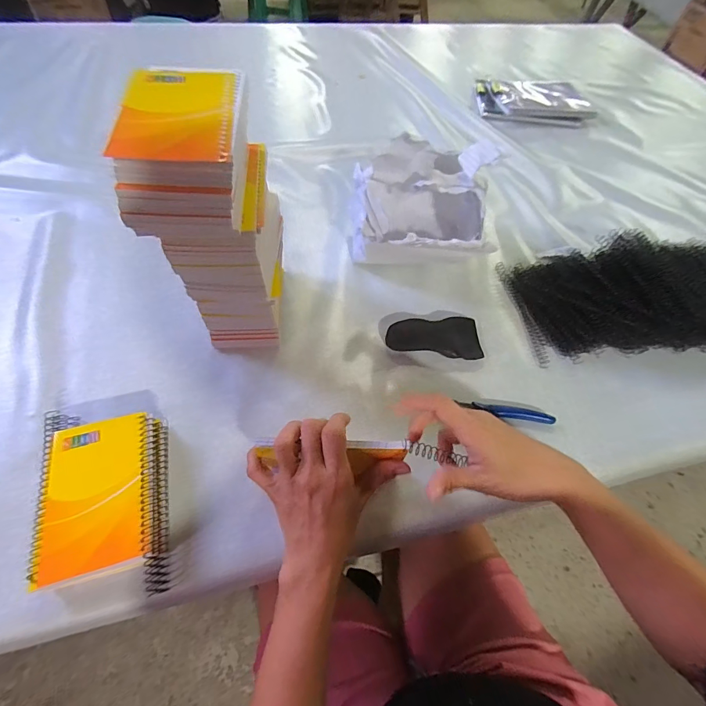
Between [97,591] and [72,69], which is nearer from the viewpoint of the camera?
[97,591]

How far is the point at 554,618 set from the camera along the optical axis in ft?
3.365

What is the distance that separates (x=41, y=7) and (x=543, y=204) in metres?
2.190

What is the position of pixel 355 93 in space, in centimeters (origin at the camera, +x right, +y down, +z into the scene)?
(0.5, -57.8, 82.9)

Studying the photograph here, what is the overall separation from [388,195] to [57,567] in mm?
563

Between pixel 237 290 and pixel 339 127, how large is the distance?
1.921 feet

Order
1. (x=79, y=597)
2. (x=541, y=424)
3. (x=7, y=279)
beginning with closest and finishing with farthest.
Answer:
(x=79, y=597) < (x=541, y=424) < (x=7, y=279)

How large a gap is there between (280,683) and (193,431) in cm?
23.4

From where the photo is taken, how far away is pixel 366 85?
834mm

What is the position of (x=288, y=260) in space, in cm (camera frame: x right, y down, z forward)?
(-9.2, -13.2, 53.1)

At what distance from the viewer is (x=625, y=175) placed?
0.704m

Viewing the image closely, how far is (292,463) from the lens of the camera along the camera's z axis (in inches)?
12.07

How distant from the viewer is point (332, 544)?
29.8 centimetres

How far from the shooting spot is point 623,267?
48.8cm

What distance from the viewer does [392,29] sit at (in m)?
0.994

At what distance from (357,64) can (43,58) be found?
0.709 m

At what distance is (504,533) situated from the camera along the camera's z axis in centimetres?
112.6

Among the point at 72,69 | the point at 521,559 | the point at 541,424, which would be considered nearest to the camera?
the point at 541,424

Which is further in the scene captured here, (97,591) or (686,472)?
(686,472)

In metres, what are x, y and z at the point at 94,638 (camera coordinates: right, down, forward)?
(-0.606, 0.670, 0.873)

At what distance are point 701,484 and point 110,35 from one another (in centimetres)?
211.5

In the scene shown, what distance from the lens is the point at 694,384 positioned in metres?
0.463

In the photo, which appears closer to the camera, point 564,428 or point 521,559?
point 564,428
